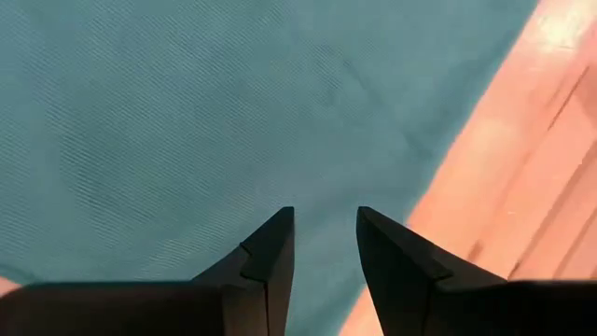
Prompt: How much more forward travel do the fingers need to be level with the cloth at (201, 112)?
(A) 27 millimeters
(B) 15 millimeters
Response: (A) 27 millimeters

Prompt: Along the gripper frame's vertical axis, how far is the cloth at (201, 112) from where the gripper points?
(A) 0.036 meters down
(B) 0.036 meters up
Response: (B) 0.036 meters up

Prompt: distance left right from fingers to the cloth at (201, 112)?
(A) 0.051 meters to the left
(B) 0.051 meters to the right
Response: (A) 0.051 meters to the left

